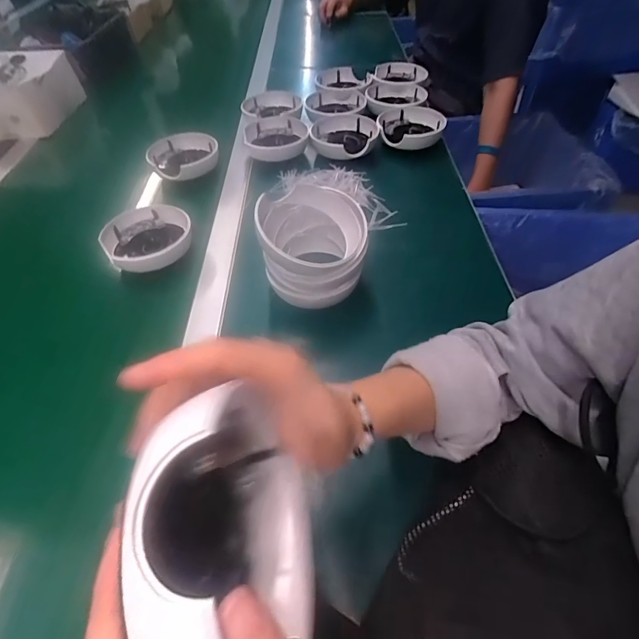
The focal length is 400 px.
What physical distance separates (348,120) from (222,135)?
3.457 ft

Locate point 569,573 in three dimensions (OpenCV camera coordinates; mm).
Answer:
(158, 161, 255)

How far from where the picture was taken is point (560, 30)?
173.9 centimetres

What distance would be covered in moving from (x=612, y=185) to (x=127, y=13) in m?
1.30

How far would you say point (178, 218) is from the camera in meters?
0.57

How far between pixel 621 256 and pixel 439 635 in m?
0.26

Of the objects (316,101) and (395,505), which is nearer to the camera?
(395,505)

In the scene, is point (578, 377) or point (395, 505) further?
point (395, 505)

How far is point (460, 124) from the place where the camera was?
1.11 meters

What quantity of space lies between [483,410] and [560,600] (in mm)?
117

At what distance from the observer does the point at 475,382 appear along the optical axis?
29.3cm

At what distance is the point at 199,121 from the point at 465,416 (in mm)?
1590

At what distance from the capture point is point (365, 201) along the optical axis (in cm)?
61.3

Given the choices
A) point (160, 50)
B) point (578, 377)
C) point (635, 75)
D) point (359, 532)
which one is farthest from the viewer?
point (635, 75)

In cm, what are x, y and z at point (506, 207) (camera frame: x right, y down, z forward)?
(39.9, -24.0, 86.1)

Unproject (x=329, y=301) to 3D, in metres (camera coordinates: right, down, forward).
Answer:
(0.012, -0.021, 0.477)

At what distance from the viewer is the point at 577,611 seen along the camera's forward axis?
240 millimetres

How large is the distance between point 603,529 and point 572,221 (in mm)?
720

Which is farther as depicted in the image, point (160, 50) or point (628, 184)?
point (628, 184)

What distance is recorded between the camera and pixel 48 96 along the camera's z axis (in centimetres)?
78.0

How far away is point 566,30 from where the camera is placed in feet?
5.78

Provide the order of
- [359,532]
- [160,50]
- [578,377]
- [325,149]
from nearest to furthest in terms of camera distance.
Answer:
[578,377] → [359,532] → [325,149] → [160,50]

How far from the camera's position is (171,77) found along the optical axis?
137.4cm
